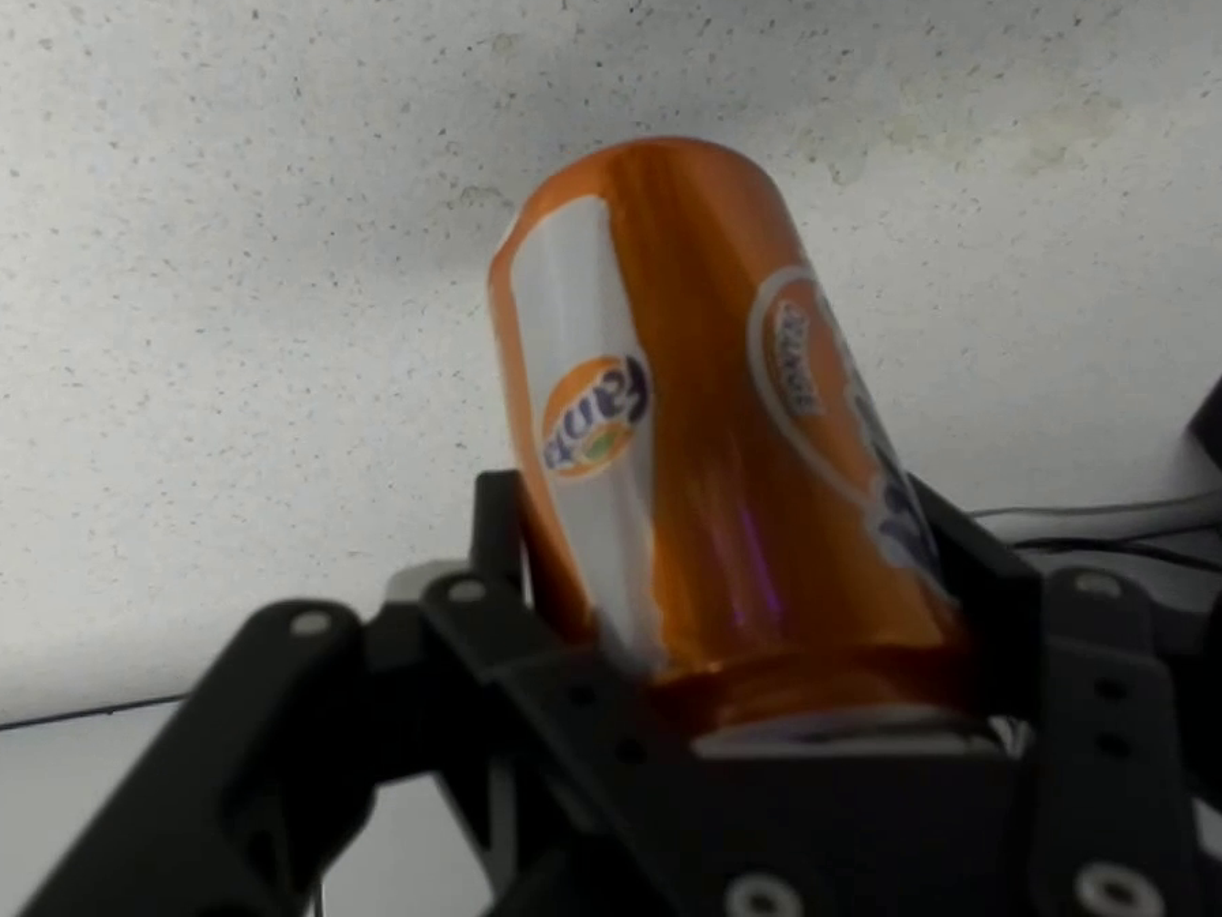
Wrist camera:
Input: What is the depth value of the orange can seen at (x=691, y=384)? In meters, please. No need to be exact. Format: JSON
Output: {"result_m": 0.14}
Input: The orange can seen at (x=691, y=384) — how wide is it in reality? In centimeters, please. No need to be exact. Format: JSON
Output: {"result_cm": 5}
